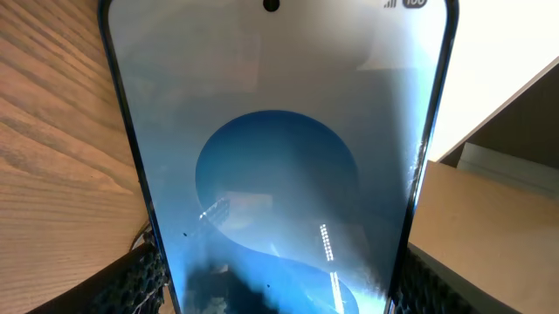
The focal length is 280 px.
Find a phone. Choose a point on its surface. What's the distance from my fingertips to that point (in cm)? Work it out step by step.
Where the fingertips would meet: at (278, 257), depth ≈ 9.5 cm
Phone: at (278, 91), depth ≈ 6.7 cm
Forward = object depth - fingertip depth = 6.7 - 9.5 = -2.8 cm
Right of the fingertips ≈ 0.0 cm
Down from the fingertips ≈ -4.9 cm
Straight-line distance = √(forward² + right² + down²) = √((-2.8)² + 0.0² + (-4.9)²) = 5.6 cm
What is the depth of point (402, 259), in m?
0.09
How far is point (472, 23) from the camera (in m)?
0.35
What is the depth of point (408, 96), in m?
0.07
